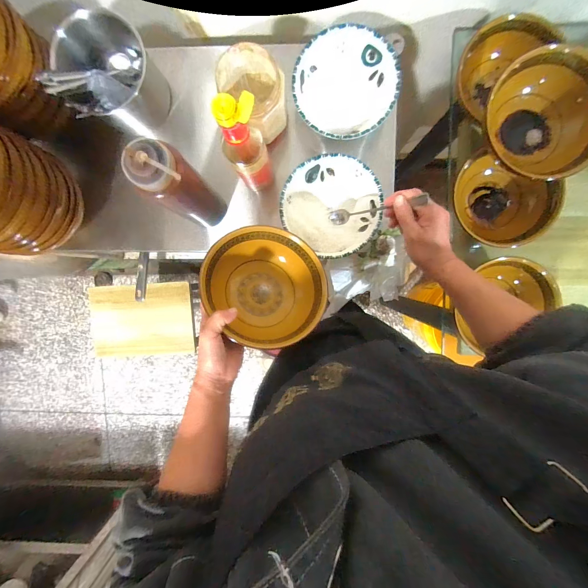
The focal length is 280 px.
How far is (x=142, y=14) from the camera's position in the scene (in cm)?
53.0

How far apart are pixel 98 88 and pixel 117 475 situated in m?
1.796

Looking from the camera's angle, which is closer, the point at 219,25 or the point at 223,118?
the point at 223,118

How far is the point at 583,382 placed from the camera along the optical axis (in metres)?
0.198

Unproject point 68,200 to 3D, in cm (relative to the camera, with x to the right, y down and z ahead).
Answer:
(-38.7, -16.0, 48.7)

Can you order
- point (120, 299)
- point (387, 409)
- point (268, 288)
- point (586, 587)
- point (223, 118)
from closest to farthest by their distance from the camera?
point (586, 587), point (387, 409), point (223, 118), point (268, 288), point (120, 299)

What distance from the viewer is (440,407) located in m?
0.213

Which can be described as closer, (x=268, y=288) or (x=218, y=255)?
(x=218, y=255)

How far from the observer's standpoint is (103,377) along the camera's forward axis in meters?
1.462

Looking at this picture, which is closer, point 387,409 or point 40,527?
point 387,409

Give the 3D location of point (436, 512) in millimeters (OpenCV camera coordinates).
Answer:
(78, 119, 155)

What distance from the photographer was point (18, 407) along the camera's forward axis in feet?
4.779

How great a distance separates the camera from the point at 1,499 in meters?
1.406

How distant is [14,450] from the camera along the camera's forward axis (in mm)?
1440

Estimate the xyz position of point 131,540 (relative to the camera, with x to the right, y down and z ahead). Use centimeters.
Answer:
(-16.4, 24.9, 28.6)

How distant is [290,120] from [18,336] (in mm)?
1736

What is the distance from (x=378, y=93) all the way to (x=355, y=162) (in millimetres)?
147

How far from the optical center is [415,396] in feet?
0.756

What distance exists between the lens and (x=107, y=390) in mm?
1467

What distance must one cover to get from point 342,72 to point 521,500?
630 mm

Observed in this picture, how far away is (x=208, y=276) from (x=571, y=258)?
0.724 meters

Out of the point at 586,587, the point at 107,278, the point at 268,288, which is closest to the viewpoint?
the point at 586,587

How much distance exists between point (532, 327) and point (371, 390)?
210mm
